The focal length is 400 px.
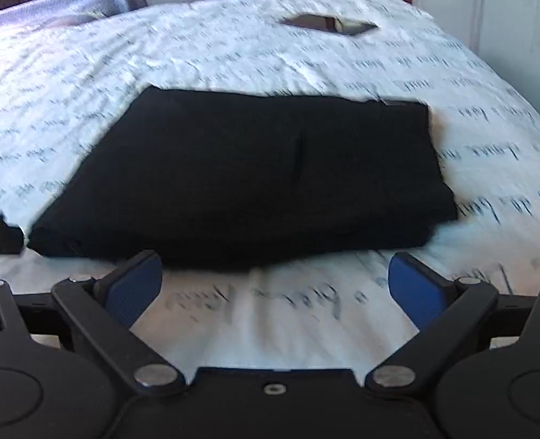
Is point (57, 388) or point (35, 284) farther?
point (35, 284)

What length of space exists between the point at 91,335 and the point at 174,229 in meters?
0.176

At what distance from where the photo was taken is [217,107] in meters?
0.345

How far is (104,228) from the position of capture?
0.811ft

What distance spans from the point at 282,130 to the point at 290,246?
11.2cm

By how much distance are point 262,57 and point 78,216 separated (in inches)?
13.28

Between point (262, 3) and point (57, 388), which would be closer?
point (57, 388)

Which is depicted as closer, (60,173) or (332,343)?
(332,343)

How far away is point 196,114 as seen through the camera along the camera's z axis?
34.3 cm

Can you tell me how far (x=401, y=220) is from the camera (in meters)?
0.235

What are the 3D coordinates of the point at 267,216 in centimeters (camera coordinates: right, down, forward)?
(-0.1, -0.2, 24.4)

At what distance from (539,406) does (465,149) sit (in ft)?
0.982

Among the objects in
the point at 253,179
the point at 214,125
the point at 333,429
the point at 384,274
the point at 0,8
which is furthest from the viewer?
the point at 0,8

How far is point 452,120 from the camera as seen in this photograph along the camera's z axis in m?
0.338

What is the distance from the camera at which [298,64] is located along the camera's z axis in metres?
0.462

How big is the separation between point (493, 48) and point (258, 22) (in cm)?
62.6

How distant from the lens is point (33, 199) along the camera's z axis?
311 millimetres

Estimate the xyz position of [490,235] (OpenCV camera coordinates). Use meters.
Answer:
(0.142, 0.014, 0.233)

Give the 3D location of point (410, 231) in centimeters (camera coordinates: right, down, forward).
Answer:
(8.7, 0.8, 23.8)

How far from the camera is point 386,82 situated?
40.7 cm

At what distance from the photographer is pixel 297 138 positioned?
0.298 meters

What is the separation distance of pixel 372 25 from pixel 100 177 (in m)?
0.482

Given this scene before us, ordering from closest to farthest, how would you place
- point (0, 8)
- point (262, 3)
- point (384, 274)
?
point (384, 274)
point (262, 3)
point (0, 8)
